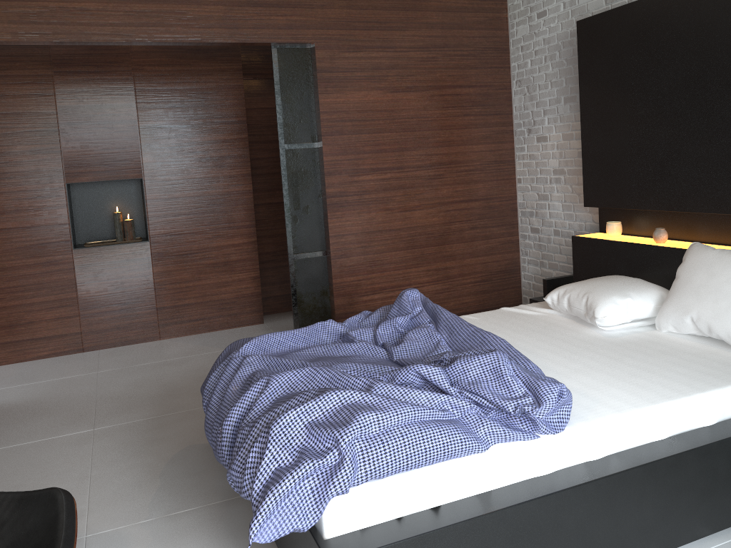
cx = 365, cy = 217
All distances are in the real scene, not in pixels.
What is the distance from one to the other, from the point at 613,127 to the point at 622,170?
0.25 metres

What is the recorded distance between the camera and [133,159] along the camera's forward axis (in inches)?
193

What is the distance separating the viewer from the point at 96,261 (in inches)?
190

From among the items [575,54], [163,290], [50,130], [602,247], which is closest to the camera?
[602,247]

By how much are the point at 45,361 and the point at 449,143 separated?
133 inches

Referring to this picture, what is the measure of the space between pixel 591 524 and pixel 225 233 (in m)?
3.89

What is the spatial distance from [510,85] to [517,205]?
90 centimetres

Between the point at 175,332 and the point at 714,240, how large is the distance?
12.8 ft

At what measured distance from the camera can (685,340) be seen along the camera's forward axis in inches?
107

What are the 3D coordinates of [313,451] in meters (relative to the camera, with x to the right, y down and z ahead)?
(-0.14, 0.62, 1.69)

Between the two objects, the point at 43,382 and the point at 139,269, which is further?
the point at 139,269

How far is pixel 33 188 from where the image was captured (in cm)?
465

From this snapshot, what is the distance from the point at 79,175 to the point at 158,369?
5.29 feet

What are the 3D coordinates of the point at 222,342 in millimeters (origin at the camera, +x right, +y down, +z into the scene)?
(-1099, 961, 4840)

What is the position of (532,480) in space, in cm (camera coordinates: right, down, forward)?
(49, 77, 185)

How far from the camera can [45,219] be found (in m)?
4.69

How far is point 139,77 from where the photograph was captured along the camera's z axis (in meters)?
4.88

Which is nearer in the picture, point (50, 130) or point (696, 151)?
point (696, 151)

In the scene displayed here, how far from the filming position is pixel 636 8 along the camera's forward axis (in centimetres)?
332

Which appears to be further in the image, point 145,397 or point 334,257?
point 334,257

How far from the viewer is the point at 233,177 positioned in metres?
5.19

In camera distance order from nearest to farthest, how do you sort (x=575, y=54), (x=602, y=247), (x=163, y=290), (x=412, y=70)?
(x=602, y=247) < (x=575, y=54) < (x=412, y=70) < (x=163, y=290)

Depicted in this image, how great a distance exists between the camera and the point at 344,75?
4209 millimetres
